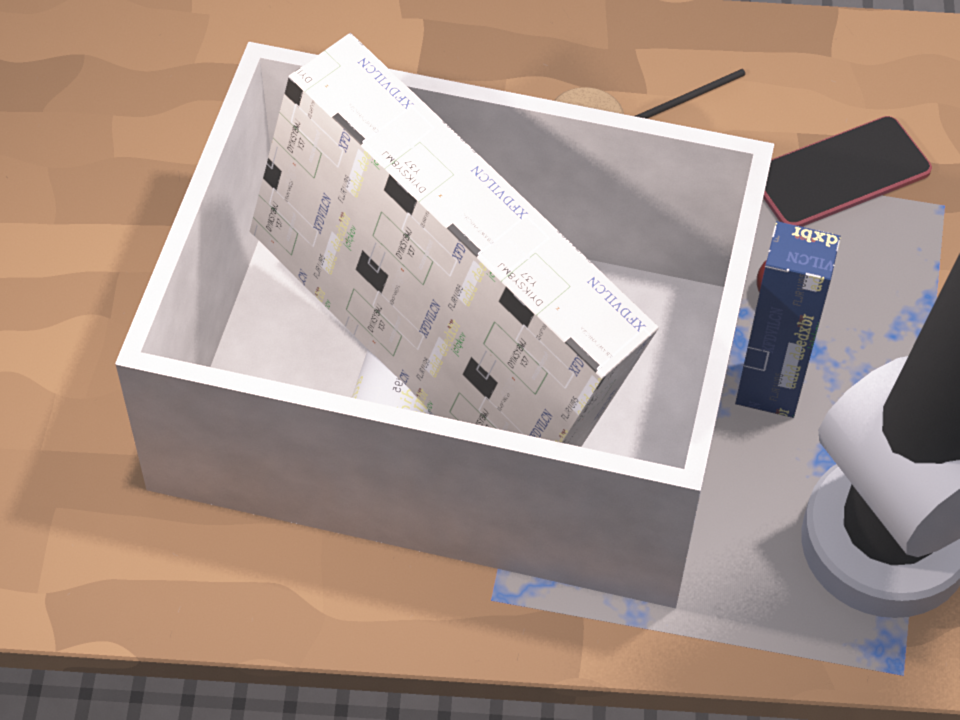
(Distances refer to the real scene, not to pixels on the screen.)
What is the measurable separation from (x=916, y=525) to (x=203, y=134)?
0.700 m

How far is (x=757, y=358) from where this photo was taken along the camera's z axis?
4.920 feet

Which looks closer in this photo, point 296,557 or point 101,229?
point 296,557

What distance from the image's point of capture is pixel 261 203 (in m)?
1.476

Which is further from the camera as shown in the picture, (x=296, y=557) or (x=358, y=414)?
(x=296, y=557)

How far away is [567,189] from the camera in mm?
1562

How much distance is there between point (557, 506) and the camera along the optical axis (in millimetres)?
1381

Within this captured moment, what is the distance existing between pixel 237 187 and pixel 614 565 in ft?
1.328

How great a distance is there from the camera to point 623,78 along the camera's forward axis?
68.48 inches

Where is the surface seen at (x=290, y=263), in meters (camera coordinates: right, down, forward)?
(-0.140, -0.071, 1.500)

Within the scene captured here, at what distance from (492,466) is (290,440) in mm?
144

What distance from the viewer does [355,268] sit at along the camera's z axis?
4.704 ft

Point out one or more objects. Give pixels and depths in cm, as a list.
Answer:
- box (787, 318): 145.0 cm

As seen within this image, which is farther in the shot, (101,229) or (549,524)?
(101,229)

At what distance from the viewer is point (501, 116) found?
1509 mm

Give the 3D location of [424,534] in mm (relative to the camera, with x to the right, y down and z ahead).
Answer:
(-40, 125, 1460)

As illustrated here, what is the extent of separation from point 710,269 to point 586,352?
33.3cm

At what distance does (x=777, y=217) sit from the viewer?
65.14 inches
